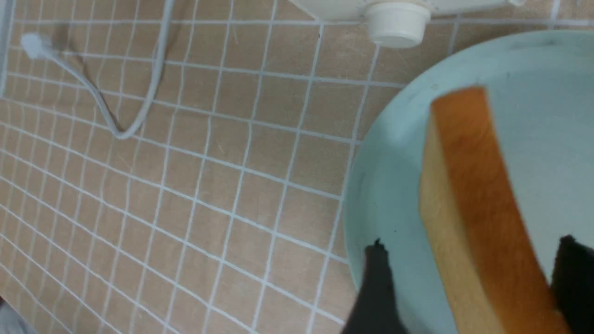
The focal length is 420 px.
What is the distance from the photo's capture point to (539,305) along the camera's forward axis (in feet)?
0.355

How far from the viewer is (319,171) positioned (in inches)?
11.85

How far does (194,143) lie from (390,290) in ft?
1.055

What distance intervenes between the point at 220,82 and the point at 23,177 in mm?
409

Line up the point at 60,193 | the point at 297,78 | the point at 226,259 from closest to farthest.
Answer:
the point at 297,78 → the point at 226,259 → the point at 60,193

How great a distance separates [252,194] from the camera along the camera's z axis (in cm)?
33.8

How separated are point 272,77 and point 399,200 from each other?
0.479 ft

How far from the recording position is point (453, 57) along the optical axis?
0.748 feet

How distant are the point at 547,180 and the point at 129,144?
38.8 centimetres

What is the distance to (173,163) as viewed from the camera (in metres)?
0.401

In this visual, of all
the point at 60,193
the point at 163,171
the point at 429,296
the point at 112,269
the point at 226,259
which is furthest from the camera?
the point at 60,193

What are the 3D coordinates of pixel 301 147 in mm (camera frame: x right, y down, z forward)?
(-3, -20, 311)

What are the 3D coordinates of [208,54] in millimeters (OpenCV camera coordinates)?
(-88, -108, 380)

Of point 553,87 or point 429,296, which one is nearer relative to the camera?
point 553,87

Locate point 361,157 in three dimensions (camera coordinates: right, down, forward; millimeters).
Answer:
(35, -10, 260)

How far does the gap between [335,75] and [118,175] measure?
0.924 feet

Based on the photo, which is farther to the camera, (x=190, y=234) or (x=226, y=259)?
(x=190, y=234)

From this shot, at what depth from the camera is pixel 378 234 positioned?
0.863 ft

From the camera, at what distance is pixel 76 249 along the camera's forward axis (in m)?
0.499

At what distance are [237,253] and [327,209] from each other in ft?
0.312

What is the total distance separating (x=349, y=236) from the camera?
0.852 ft

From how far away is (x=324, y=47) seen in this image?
0.304 meters

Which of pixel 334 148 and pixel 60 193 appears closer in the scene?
pixel 334 148
